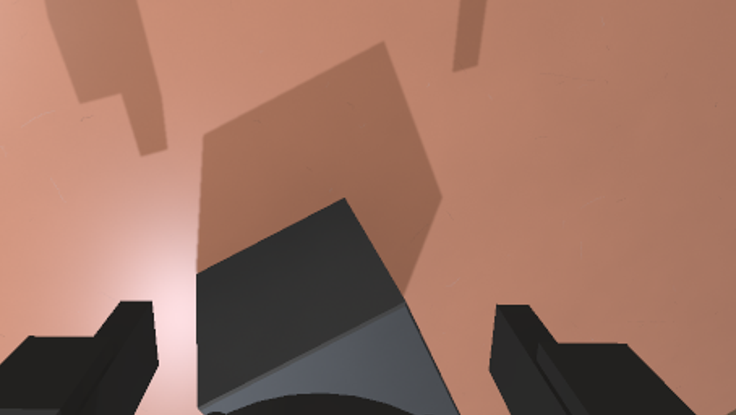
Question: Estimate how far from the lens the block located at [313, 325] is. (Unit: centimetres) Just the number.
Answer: 14.1

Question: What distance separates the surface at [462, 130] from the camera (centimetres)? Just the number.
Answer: 19.0

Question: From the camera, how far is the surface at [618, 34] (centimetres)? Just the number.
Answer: 19.1

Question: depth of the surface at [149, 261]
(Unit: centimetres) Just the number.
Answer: 17.5

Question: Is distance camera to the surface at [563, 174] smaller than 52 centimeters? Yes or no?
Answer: yes

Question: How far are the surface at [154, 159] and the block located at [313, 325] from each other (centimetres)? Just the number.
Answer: 7.5

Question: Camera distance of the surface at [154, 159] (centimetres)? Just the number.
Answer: 15.9

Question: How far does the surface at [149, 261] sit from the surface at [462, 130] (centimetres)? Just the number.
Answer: 12.4

